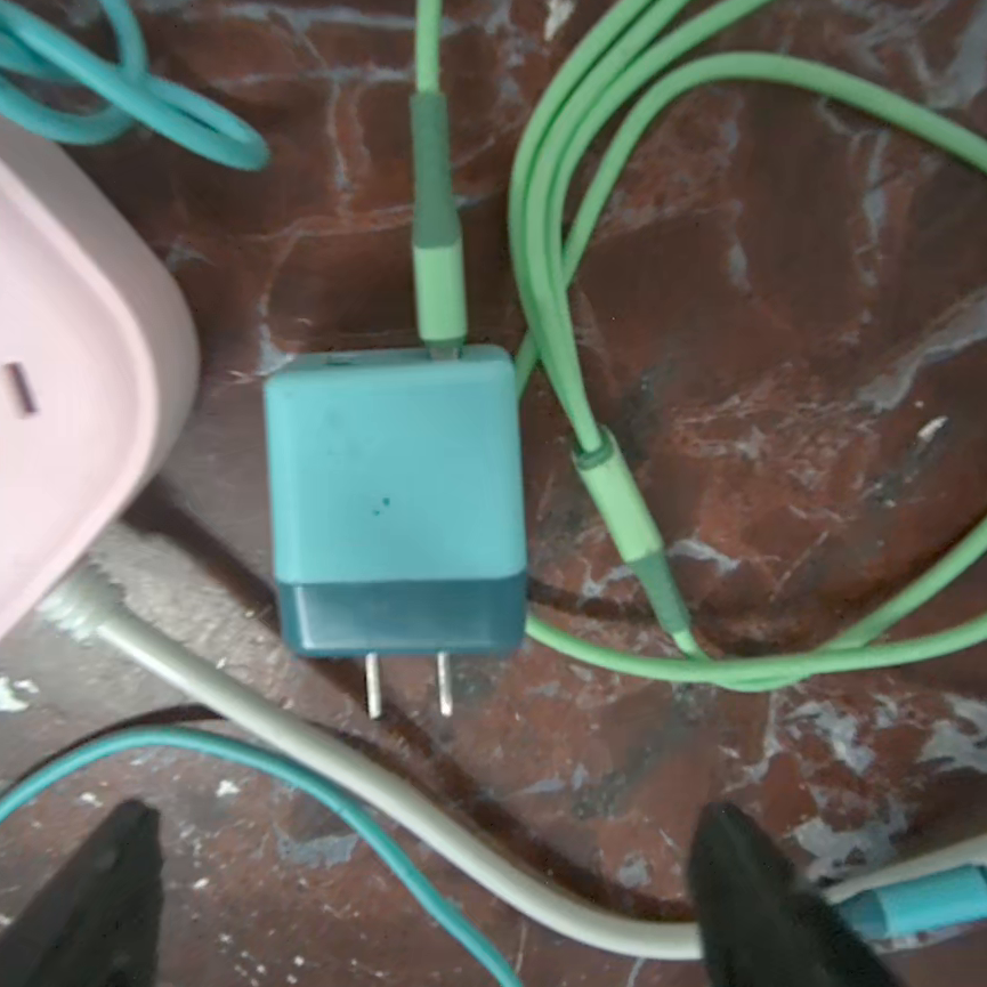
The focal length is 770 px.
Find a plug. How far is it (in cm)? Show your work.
Location: (394, 431)
Endpoints: (387, 350), (406, 654)
Apparent size = sqrt((406 - 387)^2 + (654 - 350)^2) = 305 px
Real size: about 4.6 cm
Depth = focal length * real size / apparent size = 770 * 4.6 / 305 = 11.6 cm
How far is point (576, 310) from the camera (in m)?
0.143
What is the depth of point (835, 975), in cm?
6.5
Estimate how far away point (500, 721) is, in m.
0.165
